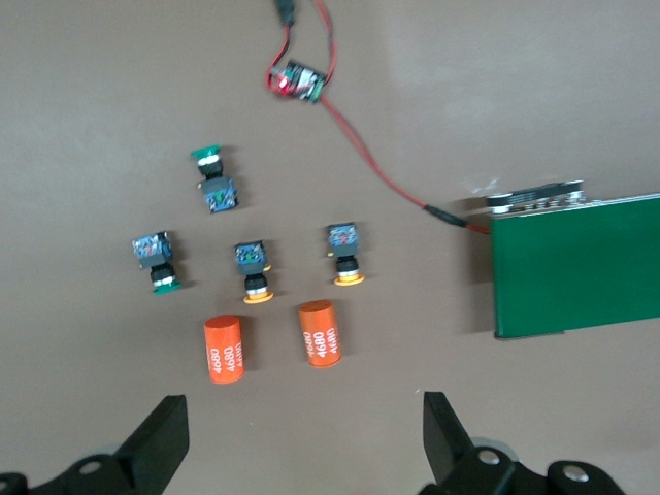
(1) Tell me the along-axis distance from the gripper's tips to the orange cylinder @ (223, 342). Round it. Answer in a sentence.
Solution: Only counting the approach direction, the orange cylinder @ (223, 342) is forward of the fingertip plane by 14 in.
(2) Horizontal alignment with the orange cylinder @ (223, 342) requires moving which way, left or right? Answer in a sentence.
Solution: Relative to my fingers, the orange cylinder @ (223, 342) is on my left.
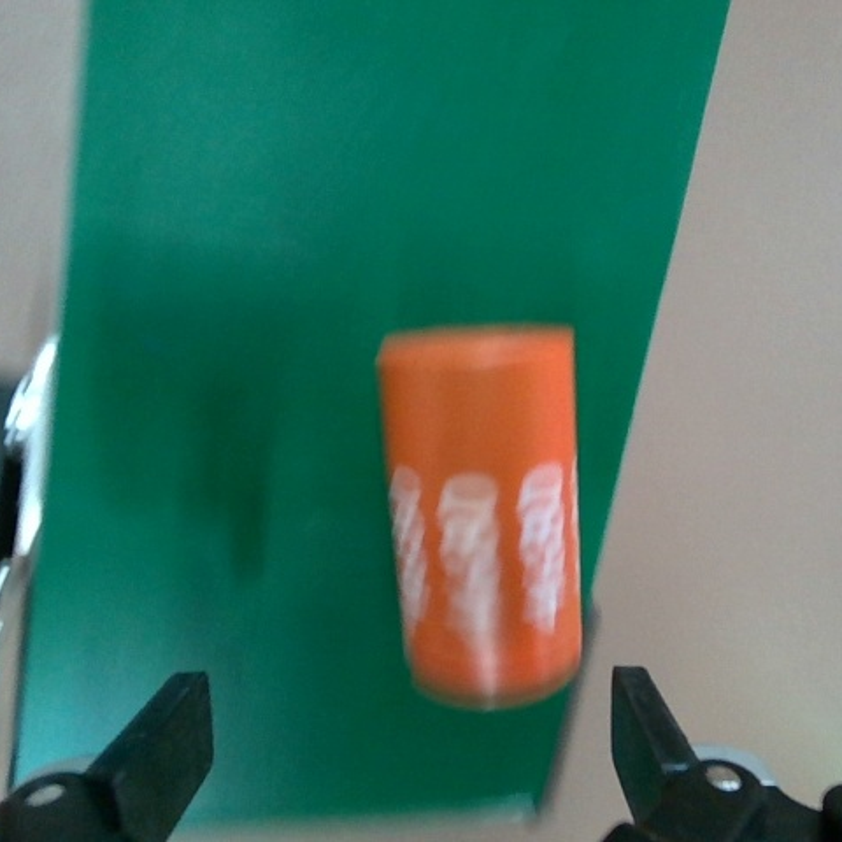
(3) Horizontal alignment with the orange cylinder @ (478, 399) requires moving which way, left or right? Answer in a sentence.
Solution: Relative to my fingers, the orange cylinder @ (478, 399) is on my right.
